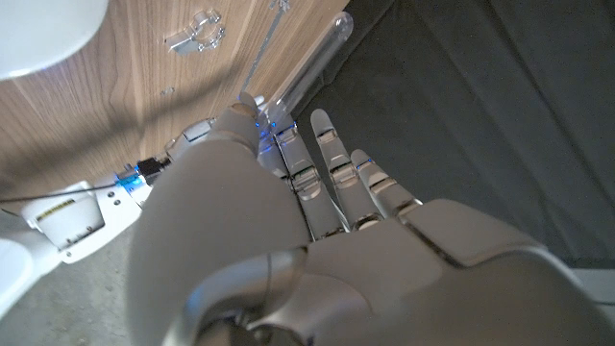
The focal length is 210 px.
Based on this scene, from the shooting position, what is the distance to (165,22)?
26.2 cm

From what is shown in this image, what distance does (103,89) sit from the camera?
0.944 ft

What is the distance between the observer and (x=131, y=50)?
0.867 ft

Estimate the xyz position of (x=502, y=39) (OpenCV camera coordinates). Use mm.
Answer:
(394, -252, 423)

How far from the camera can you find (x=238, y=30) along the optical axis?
361 mm

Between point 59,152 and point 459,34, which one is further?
point 459,34

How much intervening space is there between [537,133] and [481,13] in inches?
10.25

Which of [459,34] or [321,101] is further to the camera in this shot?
[321,101]

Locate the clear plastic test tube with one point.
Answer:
[307,65]

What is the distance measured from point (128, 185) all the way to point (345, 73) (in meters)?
0.606

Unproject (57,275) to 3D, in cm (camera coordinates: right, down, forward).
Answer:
(-83.9, 30.3, 73.1)

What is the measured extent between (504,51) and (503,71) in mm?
36

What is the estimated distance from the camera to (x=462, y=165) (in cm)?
58.5

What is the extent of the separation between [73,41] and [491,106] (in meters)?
0.680

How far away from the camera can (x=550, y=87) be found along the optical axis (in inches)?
16.41

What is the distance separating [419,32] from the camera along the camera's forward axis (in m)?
0.497

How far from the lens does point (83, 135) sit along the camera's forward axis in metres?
0.337

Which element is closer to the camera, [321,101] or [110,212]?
[110,212]
